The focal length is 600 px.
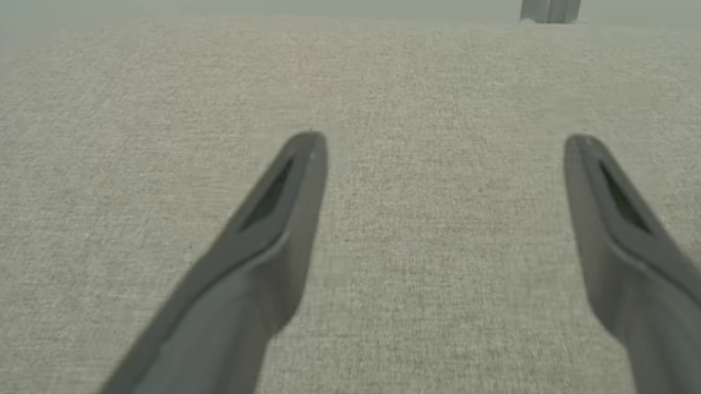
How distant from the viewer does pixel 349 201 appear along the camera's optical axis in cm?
27.1

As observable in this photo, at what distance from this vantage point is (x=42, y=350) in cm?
22.8

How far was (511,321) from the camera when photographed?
22.1cm

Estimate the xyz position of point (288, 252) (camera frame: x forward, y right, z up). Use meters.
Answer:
(0.086, -0.008, -0.007)

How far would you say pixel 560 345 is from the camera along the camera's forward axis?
213mm

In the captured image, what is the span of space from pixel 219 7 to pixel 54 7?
20.9cm

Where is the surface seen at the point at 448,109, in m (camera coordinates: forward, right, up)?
(0.325, 0.055, 0.049)

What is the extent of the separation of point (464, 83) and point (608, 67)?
10.1 centimetres

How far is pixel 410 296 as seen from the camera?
0.760 feet

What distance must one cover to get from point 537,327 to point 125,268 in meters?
0.162

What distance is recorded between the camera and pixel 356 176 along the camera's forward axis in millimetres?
284

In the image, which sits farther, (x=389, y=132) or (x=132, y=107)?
(x=132, y=107)

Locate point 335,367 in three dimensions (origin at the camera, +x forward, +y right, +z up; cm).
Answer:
(21.4, -0.4, -5.8)

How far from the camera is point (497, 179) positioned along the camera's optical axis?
0.911ft

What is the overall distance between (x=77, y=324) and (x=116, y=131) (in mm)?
124

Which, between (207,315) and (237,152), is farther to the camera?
(237,152)

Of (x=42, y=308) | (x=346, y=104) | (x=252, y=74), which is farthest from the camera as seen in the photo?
(x=252, y=74)

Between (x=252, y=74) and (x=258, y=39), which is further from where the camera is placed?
(x=258, y=39)

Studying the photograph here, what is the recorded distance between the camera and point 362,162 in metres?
0.292

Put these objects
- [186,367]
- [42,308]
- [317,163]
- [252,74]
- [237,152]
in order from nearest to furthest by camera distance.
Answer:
[186,367]
[317,163]
[42,308]
[237,152]
[252,74]

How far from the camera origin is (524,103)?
1.072ft

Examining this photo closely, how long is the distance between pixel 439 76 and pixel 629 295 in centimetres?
29.1

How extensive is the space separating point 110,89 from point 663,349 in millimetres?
350
